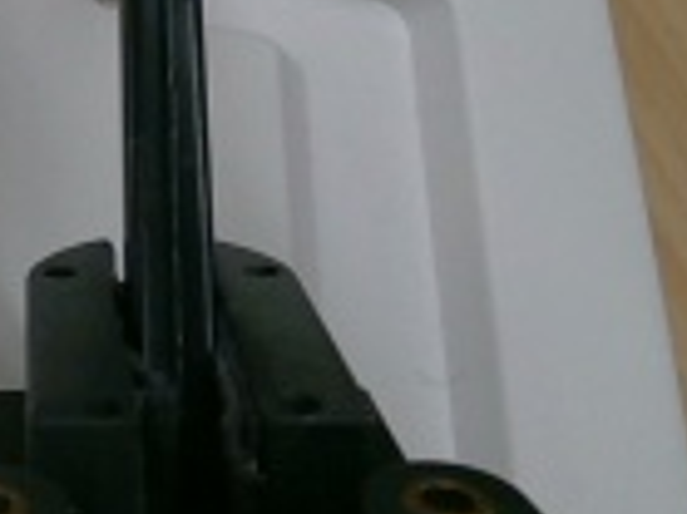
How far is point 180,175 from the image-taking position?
0.09 m

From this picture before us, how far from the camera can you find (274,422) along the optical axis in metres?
0.08

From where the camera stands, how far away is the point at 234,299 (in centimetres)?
9.7

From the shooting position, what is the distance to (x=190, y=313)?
0.09 meters

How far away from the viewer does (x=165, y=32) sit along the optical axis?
0.09 m

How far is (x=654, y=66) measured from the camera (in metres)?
0.30

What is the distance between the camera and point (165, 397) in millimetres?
88

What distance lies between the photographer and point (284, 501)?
0.255ft
